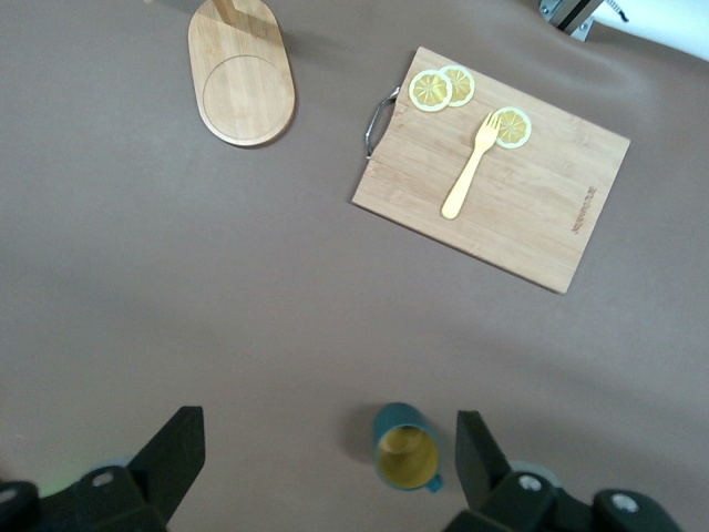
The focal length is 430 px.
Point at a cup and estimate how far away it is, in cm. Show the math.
Pixel: (407, 457)
Opposite edges: (401, 402), (410, 490)
Size in the image = √((410 − 401)² + (490 − 402)²) = 88 px
Actual size ≈ 11.7 cm
Depth = focal length × actual size / size in the image = 430 × 11.7 / 88 = 57.2 cm
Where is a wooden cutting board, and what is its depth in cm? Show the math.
Pixel: (537, 194)
Opposite edges: (388, 126), (597, 216)
Size in the image = √((597 − 388)² + (216 − 126)²) = 228 px
Actual size ≈ 32.1 cm
Depth = focal length × actual size / size in the image = 430 × 32.1 / 228 = 60.5 cm
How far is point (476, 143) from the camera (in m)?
0.592
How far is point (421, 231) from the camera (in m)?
0.600
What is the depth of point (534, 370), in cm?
61.7
